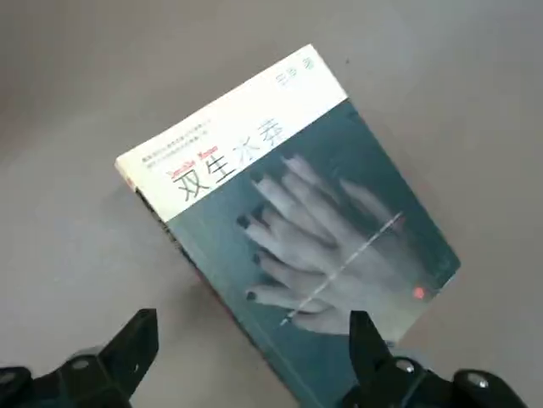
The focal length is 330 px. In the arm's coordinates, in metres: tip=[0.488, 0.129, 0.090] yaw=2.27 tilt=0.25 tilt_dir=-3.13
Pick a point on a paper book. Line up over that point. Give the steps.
Paper book: at (305, 212)
Where the gripper would land: (248, 294)
Gap right in the picture ≈ 0.042 m
Gap up in the picture ≈ 0.053 m
Picture right, in the arm's axes = (cos(yaw), sin(yaw)) = (cos(2.27), sin(2.27)) = (-0.644, 0.765)
Picture up, in the arm's axes = (-sin(yaw), cos(yaw)) = (-0.765, -0.644)
Move = gap right × picture right + gap up × picture up = 0.042 × (-0.644, 0.765) + 0.053 × (-0.765, -0.644) = (-0.068, -0.002) m
Target = tip + move = (0.488, 0.129) + (-0.068, -0.002) = (0.420, 0.127) m
Length of the move = √((-0.068)² + (-0.002)²) = 0.068 m
Already lined up (within 0.02 m)? 0.068 ≥ 0.02, so no
